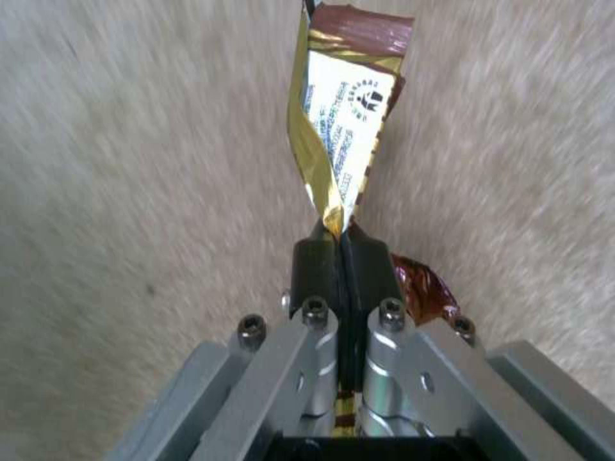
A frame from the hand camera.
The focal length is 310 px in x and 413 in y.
the gold-and-brown snack wrapper @ (343, 127)–the surface at (329, 169) distance (centimetres) = 1.5
camera depth of the gold-and-brown snack wrapper @ (343, 127) (centimetres) = 13.2
the surface at (298, 119) z distance from camera (centimetres) = 14.0
the surface at (307, 36) ↔ the surface at (350, 148) distance (centimetres) = 4.0
the surface at (353, 38) camera depth (centimetres) = 12.7
the surface at (353, 38) / the surface at (321, 141) distance (centimetres) = 3.4
3D dist the surface at (298, 143) to the surface at (298, 119) (centimetres) = 0.8
